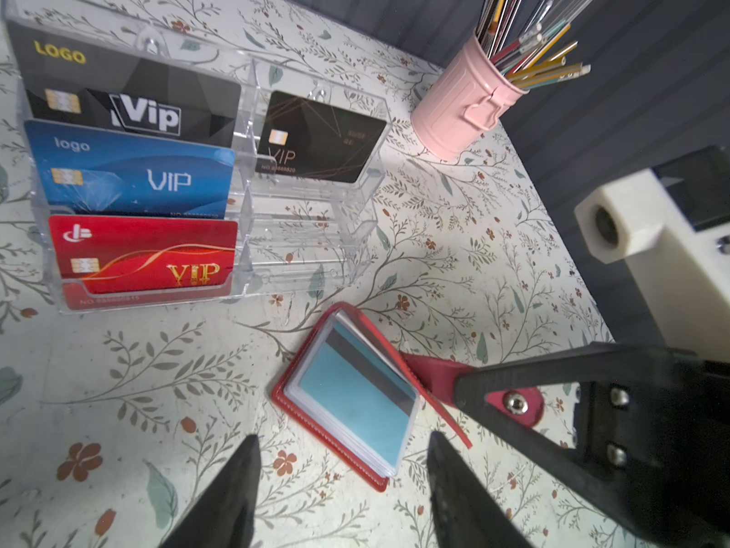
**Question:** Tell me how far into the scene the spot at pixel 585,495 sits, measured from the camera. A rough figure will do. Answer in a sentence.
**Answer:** The depth of the spot at pixel 585,495 is 5 inches.

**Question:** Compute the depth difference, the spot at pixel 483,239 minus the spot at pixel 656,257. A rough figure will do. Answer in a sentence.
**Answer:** The additional distance from the camera to the spot at pixel 483,239, beyond the spot at pixel 656,257, is 11 inches.

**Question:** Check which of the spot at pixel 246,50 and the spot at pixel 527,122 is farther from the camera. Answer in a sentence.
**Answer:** Seen from the camera, of the spot at pixel 246,50 and the spot at pixel 527,122 the further one is the spot at pixel 527,122.

